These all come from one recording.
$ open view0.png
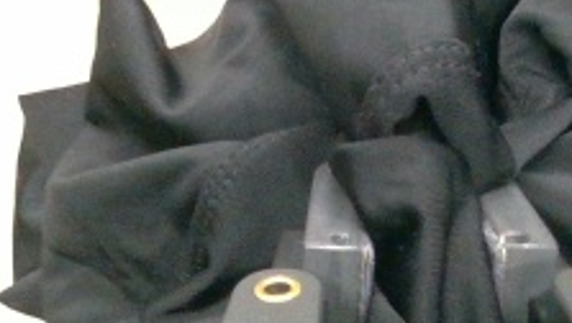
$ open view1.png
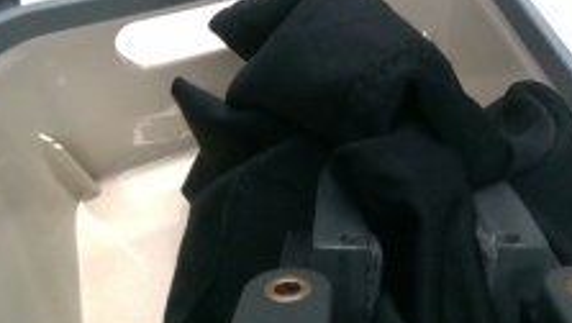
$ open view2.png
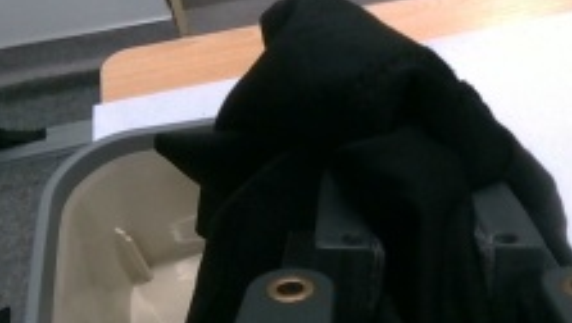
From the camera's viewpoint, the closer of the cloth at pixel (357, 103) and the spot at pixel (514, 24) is the cloth at pixel (357, 103).
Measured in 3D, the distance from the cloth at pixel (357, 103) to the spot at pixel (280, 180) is 2.6 centimeters.
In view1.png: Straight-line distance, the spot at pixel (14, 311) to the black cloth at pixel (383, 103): 14.6 centimeters.
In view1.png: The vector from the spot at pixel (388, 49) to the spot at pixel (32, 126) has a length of 16.1 centimeters.
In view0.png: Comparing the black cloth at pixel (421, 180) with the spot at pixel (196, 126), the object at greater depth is the spot at pixel (196, 126).
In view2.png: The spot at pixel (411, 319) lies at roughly 7.7 centimeters from the camera.
